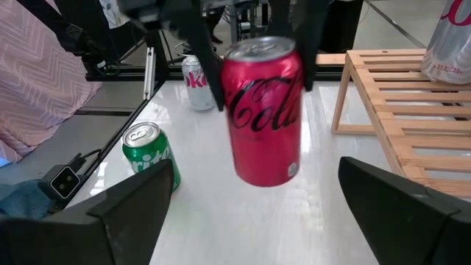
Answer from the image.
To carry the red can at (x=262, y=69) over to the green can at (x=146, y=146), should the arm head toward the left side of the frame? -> Yes
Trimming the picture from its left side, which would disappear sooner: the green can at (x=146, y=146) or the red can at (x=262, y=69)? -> The green can
